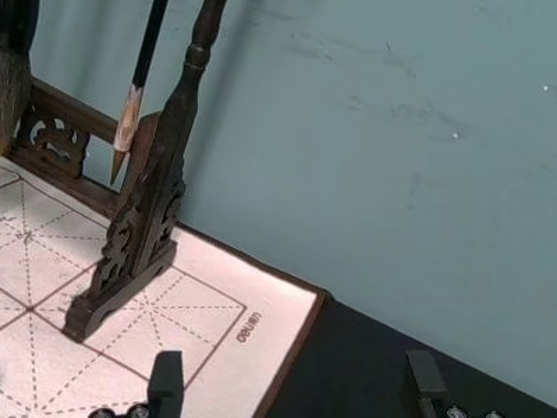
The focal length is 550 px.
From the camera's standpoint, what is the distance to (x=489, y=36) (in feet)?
1.17

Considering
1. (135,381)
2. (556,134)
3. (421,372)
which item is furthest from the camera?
(556,134)

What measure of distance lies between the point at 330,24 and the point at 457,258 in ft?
0.64

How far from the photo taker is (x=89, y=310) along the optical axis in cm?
30.1

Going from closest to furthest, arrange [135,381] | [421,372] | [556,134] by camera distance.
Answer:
[421,372], [135,381], [556,134]

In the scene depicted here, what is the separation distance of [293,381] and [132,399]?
99 millimetres

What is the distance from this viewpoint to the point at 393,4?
0.36m

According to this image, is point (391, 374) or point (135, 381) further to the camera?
point (391, 374)

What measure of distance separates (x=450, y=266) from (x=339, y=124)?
0.448 feet

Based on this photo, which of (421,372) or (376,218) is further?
(376,218)

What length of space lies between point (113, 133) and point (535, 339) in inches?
13.43

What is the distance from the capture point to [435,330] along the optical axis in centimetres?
43.9

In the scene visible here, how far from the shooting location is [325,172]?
417 millimetres

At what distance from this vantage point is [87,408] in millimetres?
273

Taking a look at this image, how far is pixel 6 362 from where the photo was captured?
0.28 m

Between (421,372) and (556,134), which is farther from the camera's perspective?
(556,134)

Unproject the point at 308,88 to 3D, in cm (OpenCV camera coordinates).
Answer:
(2.2, -8.8, 39.8)

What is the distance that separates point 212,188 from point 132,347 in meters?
0.16

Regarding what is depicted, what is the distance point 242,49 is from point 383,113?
0.370 feet

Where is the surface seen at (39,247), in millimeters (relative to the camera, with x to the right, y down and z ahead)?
(-158, 25, 360)

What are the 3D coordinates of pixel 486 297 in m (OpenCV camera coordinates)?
(0.157, 0.067, 0.418)

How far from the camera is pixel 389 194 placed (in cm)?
41.1

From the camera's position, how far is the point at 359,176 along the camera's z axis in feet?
1.35
